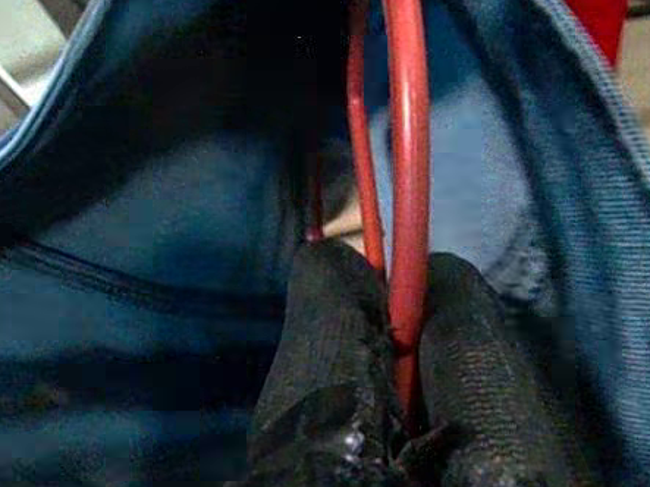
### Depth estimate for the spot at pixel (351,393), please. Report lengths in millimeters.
roughly 61 mm

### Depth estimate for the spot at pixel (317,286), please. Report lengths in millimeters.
roughly 76 mm

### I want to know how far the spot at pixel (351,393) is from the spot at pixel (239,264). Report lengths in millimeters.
roughly 137 mm

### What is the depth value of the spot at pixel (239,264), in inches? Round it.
roughly 8 in

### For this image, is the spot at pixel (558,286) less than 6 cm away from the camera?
no

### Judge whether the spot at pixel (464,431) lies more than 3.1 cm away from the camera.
yes

